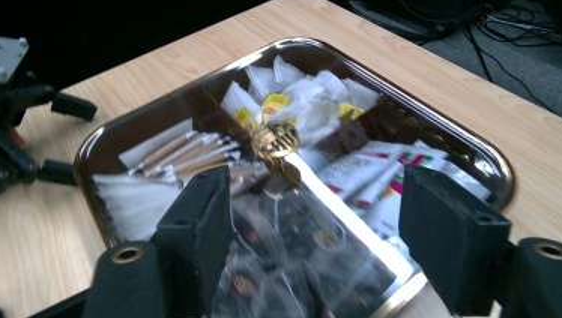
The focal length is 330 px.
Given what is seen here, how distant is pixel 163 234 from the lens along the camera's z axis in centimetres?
6.9

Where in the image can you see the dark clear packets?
(286, 278)

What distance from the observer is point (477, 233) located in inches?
2.68

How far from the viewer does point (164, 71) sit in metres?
0.428

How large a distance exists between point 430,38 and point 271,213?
161.8 cm

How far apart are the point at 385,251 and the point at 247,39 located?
360 millimetres

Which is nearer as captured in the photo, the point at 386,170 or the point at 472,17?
the point at 386,170

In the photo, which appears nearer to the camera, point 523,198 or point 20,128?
point 523,198

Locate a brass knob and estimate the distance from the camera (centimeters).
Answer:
(274, 140), 25.6 centimeters

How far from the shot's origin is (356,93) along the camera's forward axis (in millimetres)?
308

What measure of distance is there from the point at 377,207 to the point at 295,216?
0.207 ft

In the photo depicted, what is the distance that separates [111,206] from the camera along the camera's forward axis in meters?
0.237

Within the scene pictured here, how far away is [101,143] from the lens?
0.271m

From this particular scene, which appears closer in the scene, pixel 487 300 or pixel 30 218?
pixel 487 300

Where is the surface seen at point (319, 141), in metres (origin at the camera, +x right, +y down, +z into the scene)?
(0.031, -0.014, 0.264)

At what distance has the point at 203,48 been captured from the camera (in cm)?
45.4

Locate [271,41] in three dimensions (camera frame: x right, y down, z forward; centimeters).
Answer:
(-1.3, -16.3, 45.5)

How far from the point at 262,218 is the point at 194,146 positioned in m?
0.110

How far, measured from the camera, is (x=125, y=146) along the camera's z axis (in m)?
0.283
